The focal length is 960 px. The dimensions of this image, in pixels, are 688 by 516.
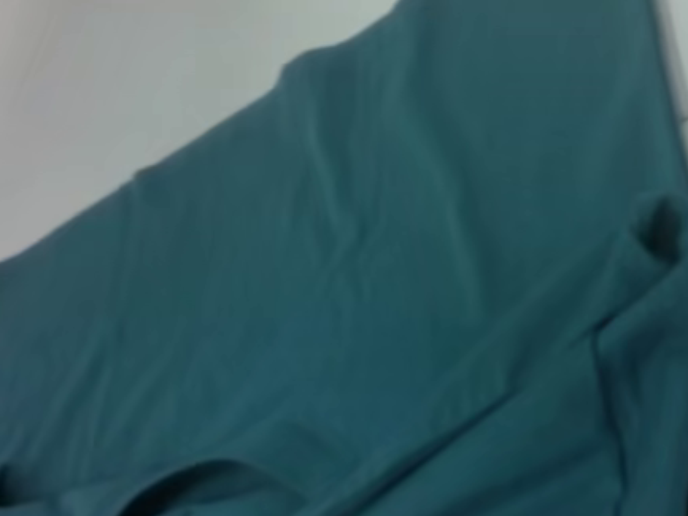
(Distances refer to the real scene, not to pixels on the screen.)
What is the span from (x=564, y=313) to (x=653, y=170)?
6.6 cm

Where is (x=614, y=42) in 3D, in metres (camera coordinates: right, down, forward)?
(0.117, -0.094, 0.418)

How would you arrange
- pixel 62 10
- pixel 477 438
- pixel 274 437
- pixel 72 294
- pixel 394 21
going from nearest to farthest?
pixel 477 438, pixel 274 437, pixel 394 21, pixel 72 294, pixel 62 10

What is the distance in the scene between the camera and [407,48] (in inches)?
20.54

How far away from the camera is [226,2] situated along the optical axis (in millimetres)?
708

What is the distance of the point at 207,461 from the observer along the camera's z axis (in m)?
0.45

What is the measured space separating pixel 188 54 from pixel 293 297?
0.29 m

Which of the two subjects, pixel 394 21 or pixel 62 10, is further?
pixel 62 10

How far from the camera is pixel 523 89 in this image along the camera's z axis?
44.1cm

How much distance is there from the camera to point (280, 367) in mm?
455

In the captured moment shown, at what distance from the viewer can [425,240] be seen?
0.43 m

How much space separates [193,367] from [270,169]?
0.12 metres

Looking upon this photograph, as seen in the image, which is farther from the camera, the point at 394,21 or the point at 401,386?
the point at 394,21

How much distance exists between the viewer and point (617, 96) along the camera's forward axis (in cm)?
39.9

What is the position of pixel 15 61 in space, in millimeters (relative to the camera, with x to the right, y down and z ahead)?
(-311, -186, 954)

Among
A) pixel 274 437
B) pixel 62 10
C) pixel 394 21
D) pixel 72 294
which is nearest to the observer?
pixel 274 437

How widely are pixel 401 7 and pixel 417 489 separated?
0.29 m

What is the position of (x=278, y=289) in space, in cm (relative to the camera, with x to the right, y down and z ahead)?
(-3.3, 1.6, 48.7)

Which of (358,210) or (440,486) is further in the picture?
(358,210)

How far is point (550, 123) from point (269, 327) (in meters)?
0.17

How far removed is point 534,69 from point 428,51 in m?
0.08

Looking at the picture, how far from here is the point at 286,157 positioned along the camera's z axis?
1.794 ft

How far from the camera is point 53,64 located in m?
0.88
